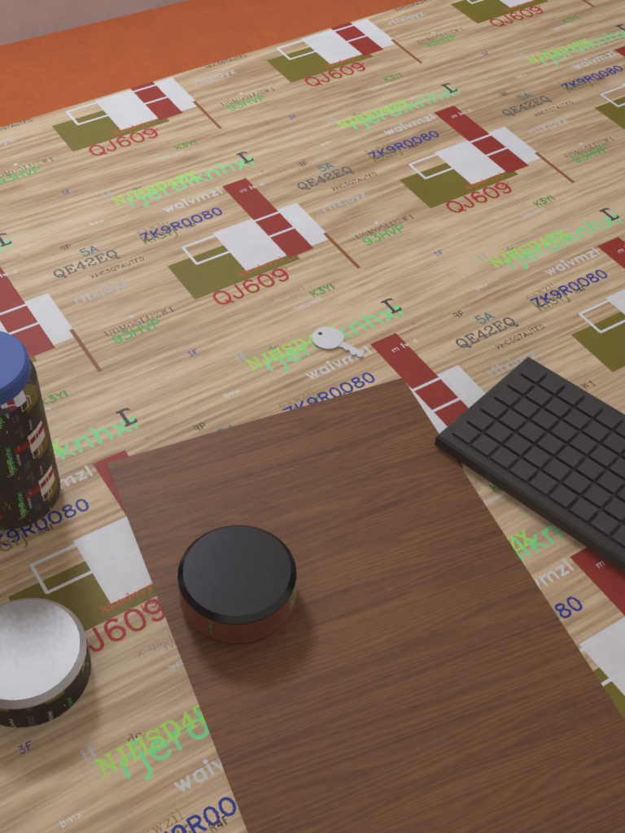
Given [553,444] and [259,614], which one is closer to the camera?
[259,614]

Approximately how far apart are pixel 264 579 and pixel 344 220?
0.462 m

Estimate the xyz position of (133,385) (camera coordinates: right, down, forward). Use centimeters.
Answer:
(-15.4, -2.7, 97.8)

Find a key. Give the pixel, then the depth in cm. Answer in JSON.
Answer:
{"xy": [333, 341], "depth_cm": 101.7}

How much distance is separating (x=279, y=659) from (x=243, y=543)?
8.6 centimetres

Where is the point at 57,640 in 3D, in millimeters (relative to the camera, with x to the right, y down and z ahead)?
(-173, 152, 768)

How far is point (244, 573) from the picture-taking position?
80.7cm

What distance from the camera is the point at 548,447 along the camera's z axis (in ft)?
3.012

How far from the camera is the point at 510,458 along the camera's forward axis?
2.984 ft

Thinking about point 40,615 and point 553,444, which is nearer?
point 40,615

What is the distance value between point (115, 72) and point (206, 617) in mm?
2354

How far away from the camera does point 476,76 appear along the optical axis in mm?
1326

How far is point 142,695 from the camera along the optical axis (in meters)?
0.781

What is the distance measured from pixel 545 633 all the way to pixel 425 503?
0.465ft

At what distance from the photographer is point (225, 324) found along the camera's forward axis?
1032mm

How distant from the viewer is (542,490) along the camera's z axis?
88.8 cm

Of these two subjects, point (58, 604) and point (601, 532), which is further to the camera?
point (601, 532)

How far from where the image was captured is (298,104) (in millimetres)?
1277
